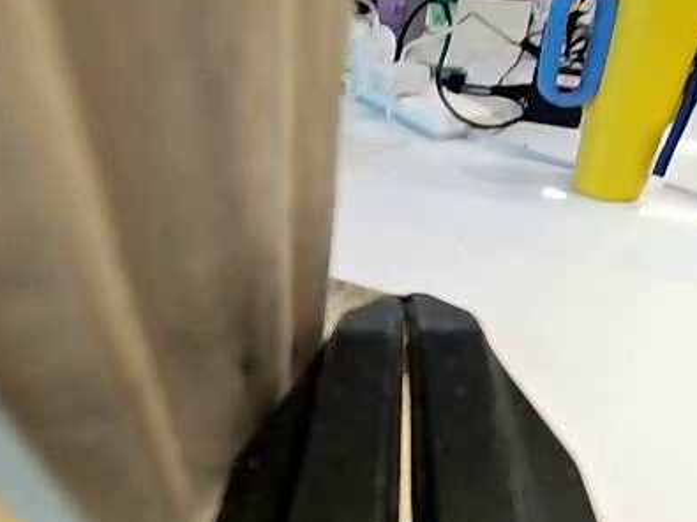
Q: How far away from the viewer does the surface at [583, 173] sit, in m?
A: Around 0.499 m
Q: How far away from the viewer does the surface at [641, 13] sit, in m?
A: Around 0.417 m
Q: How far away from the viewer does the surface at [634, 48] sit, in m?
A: Around 0.429 m
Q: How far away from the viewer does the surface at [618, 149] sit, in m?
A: Around 0.471 m
